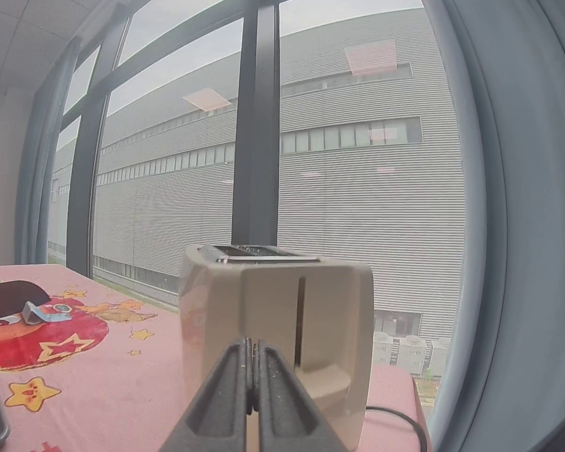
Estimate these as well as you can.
Ranking the spot at pixel (152,180) and the side lever @ (325,383) by depth, the farther comes out as the spot at pixel (152,180).
The camera is separated from the spot at pixel (109,155) by 1324 mm.
The range from the camera to the spot at pixel (162,108) is 1101 mm.
The segment joining the spot at pixel (162,108) and the side lever @ (325,383) has a length of 1373 mm.
